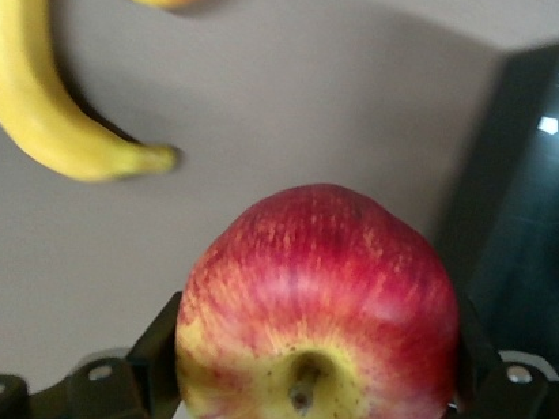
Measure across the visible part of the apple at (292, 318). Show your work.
Real span ≈ 6.8 cm
Opposite edges: (178, 318), (457, 318)
Span in the image = 457 - 178 = 279 px
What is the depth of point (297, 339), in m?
0.12
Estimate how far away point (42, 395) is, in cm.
11.0
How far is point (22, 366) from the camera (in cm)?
38.5
